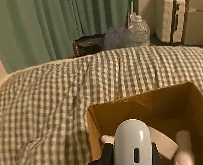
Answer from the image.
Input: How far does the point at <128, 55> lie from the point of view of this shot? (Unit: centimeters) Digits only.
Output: 54.6
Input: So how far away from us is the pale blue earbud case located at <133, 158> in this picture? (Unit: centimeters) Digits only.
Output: 8.5
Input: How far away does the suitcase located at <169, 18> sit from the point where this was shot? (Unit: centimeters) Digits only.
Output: 166.7
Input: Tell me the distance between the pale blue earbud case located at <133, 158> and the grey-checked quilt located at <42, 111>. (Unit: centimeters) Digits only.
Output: 37.9
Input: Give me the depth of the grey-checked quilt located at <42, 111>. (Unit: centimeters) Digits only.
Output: 41.8
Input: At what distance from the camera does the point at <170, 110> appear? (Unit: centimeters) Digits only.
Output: 32.6
